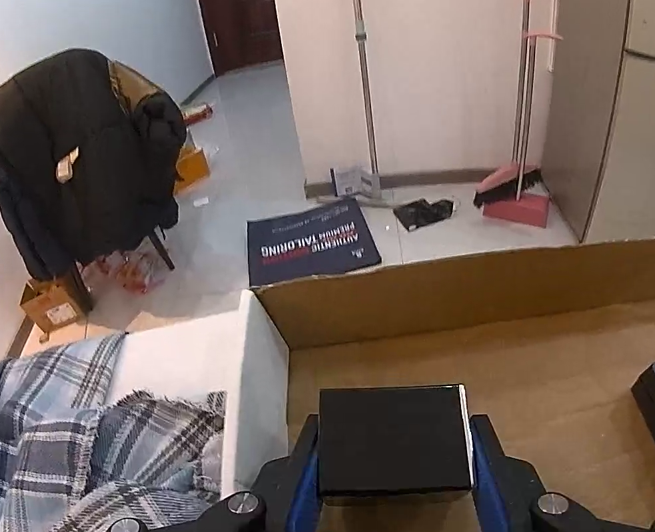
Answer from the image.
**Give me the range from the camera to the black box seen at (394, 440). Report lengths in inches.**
3.8 in.

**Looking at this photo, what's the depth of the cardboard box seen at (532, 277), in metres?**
0.137 m.

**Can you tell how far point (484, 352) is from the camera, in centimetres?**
14.8 cm.

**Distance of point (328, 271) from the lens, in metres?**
1.318 m.

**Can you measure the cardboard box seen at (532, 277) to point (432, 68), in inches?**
52.9 in.

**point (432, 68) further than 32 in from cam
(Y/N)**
Y.

